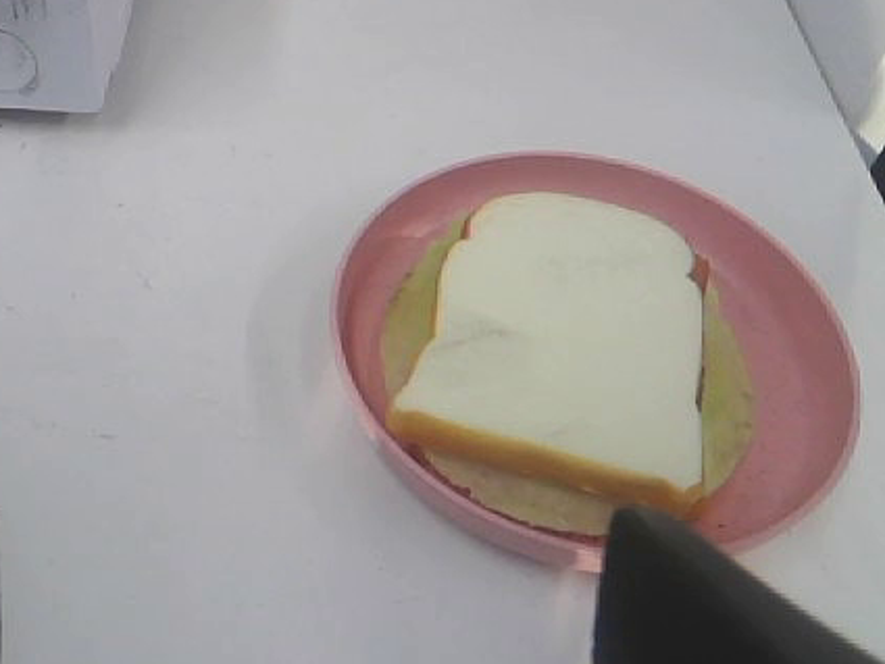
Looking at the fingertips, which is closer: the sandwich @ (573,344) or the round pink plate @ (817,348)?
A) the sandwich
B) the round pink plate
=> A
